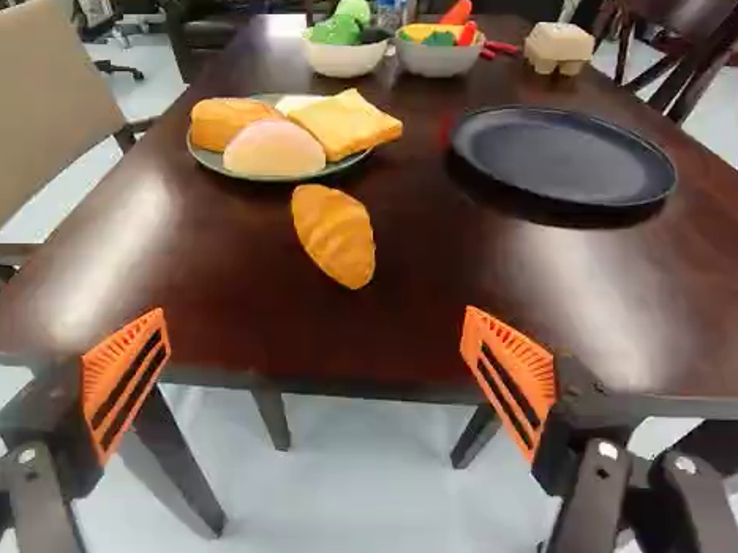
Farther one, the empty plate or the dark brown bench? Answer in a sentence.
My answer is the empty plate.

the croissant, width
Answer in a sentence.
That'd be about 6.6 centimetres.

Give the 3D distance separating the croissant and the empty plate. Tell me briefly.
approx 37.0 centimetres

From where this photo was taken, how far away is the croissant? Answer in a sentence.
That's 31.8 centimetres.

